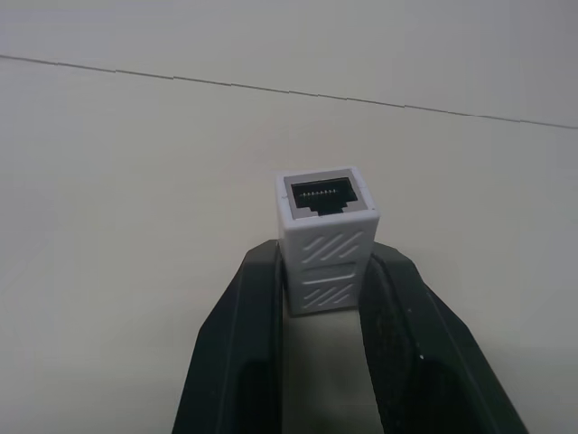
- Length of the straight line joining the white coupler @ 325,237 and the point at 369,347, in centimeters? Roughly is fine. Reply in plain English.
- Close to 3 cm.
